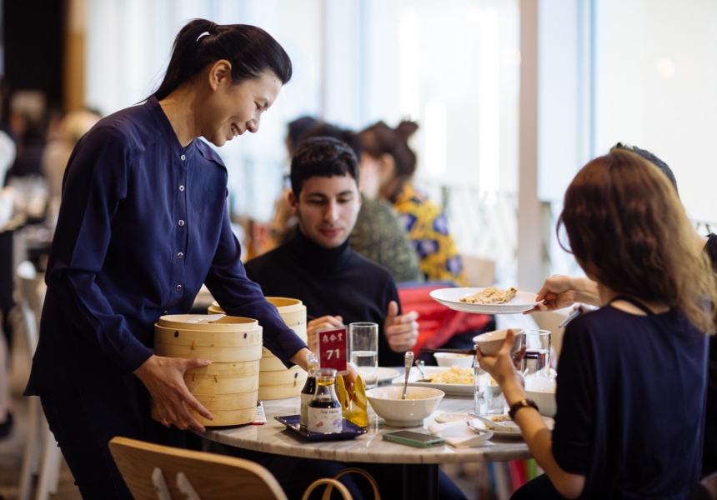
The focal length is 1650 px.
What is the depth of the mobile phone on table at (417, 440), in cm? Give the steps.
Opposite edges: (383, 433), (442, 444)
Actual size ≈ 10.6 cm
Apparent size = √((442 - 383)² + (444 - 433)²) = 60 px
Distance = focal length · actual size / apparent size = 1650 · 10.6 / 60 = 291.5 cm
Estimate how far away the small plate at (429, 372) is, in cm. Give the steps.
Opposite edges: (393, 379), (473, 394)
Actual size ≈ 16.4 cm
Apparent size = √((473 - 393)² + (394 - 379)²) = 81 px
Distance = focal length · actual size / apparent size = 1650 · 16.4 / 81 = 334.1 cm
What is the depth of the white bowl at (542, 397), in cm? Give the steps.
Opposite edges: (541, 377), (541, 415)
Actual size ≈ 7.3 cm
Apparent size = 415 - 377 = 38 px
Distance = focal length · actual size / apparent size = 1650 · 7.3 / 38 = 317.0 cm
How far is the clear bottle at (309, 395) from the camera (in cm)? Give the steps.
Opposite edges: (314, 353), (303, 428)
Actual size ≈ 13.9 cm
Apparent size = √((314 - 303)² + (428 - 353)²) = 76 px
Distance = focal length · actual size / apparent size = 1650 · 13.9 / 76 = 301.8 cm
